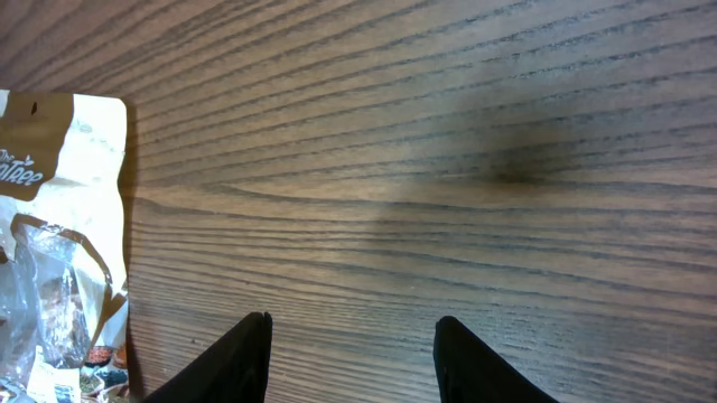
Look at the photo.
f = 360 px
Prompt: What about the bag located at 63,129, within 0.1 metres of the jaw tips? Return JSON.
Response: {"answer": false}

